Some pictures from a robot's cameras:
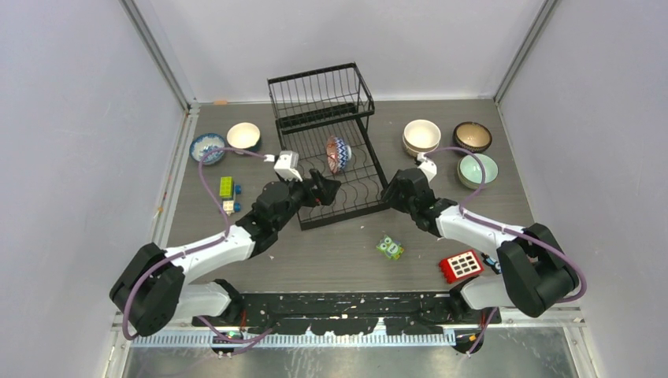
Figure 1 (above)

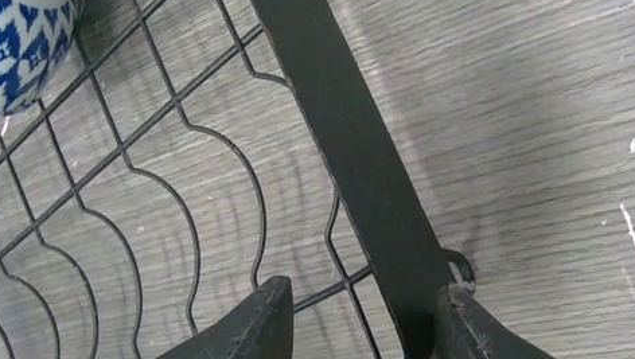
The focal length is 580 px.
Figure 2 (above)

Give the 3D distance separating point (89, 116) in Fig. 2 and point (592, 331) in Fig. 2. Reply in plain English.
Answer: It comes to 23.6 cm.
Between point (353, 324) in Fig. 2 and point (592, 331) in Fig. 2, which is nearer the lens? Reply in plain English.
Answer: The closer one is point (592, 331) in Fig. 2.
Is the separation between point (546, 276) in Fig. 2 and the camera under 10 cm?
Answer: Nope.
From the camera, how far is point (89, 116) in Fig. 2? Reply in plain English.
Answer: Looks like 28.6 cm.
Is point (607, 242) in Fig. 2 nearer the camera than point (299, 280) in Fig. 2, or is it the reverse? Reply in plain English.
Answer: Point (607, 242) in Fig. 2 is closer.
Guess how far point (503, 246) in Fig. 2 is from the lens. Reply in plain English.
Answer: Roughly 18.4 cm from the viewpoint.
